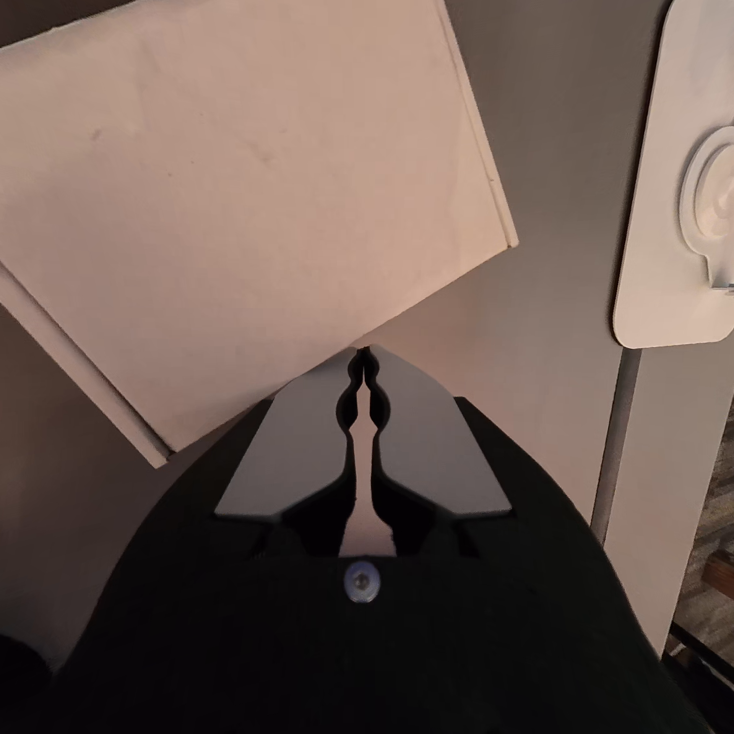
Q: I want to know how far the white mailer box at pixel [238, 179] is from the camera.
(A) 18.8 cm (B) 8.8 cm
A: (B)
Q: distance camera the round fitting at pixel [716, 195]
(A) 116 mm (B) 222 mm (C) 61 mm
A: (B)
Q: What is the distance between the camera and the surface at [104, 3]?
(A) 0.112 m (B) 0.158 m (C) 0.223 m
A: (A)
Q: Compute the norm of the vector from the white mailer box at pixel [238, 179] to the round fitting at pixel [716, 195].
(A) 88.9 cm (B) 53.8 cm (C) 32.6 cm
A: (C)
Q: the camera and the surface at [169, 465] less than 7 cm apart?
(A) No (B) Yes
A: (A)
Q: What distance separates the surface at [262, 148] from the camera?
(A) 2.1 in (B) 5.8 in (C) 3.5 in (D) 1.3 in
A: (C)
